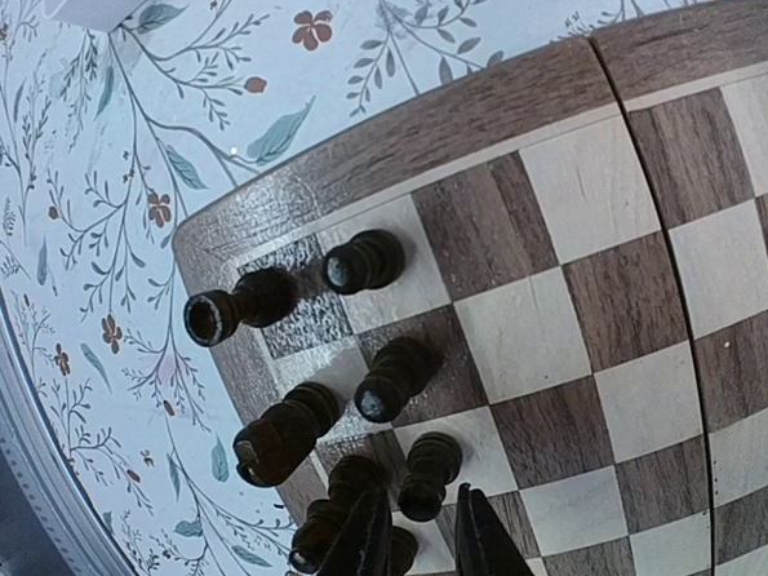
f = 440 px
Check whether the white tray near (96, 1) sits less than 10 cm away from the jaw tips. (yes/no)
No
need to line up on the dark pawn near (262, 298), how much each way
4.3 cm to the left and 3.4 cm up to line up with the dark pawn near (262, 298).
